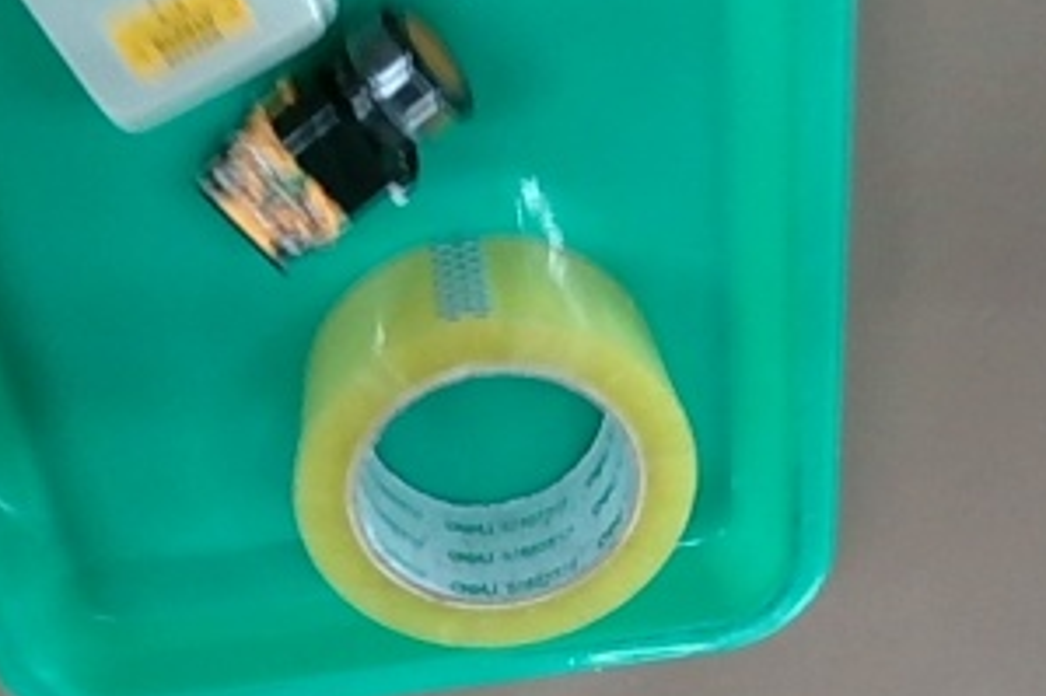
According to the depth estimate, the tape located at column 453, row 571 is 40.2 cm from the camera.
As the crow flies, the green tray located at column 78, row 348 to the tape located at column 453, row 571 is 12.7 cm.
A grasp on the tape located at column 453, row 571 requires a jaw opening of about 10.5 cm.
